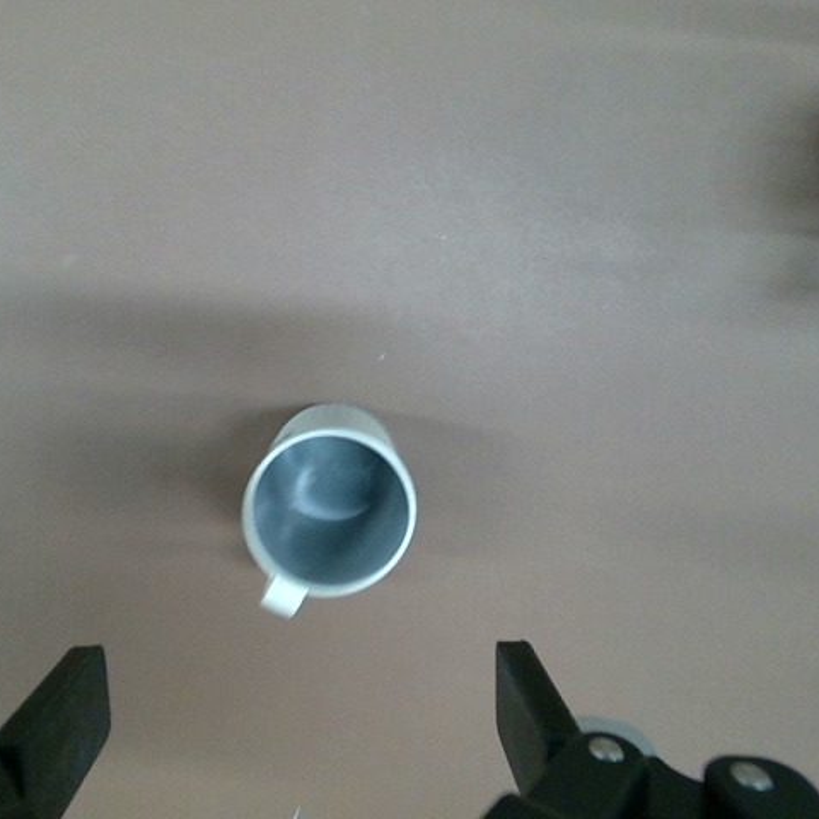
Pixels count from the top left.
Distance from the fingertips to the white cup seen at column 330, row 511: 24.1 centimeters.
